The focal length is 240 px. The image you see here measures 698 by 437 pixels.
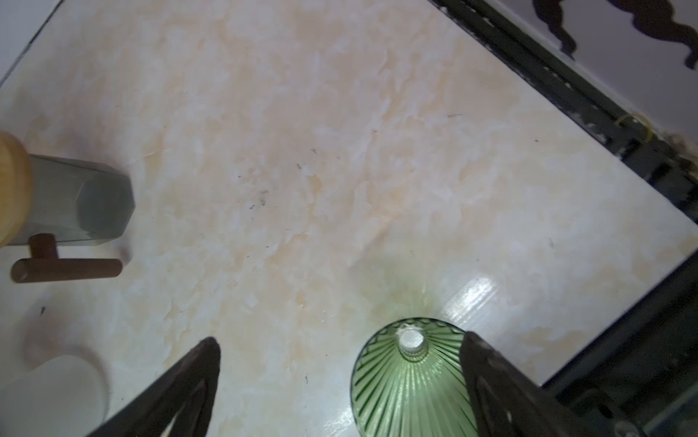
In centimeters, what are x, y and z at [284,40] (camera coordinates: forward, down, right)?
(27.4, -17.5, -6.0)

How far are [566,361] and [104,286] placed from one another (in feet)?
1.609

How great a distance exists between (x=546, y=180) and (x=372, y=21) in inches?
8.78

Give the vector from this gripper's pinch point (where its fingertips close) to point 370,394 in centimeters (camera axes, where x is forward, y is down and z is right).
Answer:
(7.7, 7.2, 2.4)

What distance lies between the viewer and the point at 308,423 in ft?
0.800

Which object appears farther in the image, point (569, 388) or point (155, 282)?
point (155, 282)

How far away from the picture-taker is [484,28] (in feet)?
0.791

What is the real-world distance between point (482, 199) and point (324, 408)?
243 mm

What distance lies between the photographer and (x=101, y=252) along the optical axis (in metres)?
0.305

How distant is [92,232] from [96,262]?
3.4cm

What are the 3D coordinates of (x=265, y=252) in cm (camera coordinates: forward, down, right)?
(26.3, 4.5, -7.8)

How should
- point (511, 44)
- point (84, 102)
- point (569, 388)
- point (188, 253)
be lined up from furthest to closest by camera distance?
point (84, 102) > point (188, 253) > point (511, 44) > point (569, 388)

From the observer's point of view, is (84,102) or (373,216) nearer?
(373,216)

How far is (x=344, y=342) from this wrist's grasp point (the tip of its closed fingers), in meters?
0.165

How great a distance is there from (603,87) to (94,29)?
23.66 inches

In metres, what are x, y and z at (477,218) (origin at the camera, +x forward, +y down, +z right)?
(0.226, 0.010, 0.128)

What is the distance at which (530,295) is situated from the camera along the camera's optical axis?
21.4 centimetres

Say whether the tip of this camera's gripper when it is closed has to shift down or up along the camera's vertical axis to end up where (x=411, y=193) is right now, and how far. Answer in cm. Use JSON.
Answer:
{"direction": "up", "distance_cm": 6.3}

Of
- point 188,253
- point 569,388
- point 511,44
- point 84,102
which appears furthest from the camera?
point 84,102

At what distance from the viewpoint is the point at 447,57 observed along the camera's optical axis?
0.240 metres

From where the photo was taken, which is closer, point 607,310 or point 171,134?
point 607,310

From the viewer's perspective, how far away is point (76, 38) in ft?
1.102

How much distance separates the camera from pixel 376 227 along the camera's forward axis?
0.243 metres

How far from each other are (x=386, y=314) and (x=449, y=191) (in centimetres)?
12.6

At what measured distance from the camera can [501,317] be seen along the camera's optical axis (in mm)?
217

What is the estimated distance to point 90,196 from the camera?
0.836 ft

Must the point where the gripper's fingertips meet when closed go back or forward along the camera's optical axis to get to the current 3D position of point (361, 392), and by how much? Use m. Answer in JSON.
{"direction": "forward", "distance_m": 0.070}
